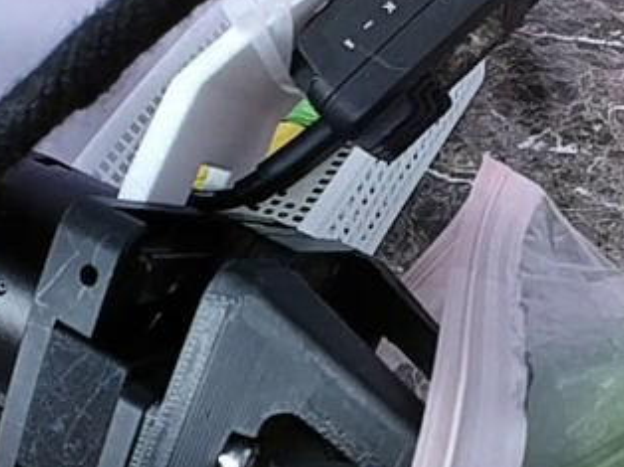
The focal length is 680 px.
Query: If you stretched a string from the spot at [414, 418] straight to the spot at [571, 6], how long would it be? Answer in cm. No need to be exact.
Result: That's roughly 54 cm.
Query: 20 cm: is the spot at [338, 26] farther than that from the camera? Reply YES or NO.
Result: NO
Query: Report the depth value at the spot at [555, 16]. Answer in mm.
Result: Looks like 544 mm.
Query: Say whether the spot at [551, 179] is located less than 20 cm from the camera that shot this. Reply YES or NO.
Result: NO
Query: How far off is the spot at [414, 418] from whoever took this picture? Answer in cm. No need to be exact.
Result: Roughly 10 cm from the viewpoint.
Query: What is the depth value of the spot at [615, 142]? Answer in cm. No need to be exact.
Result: 43 cm.
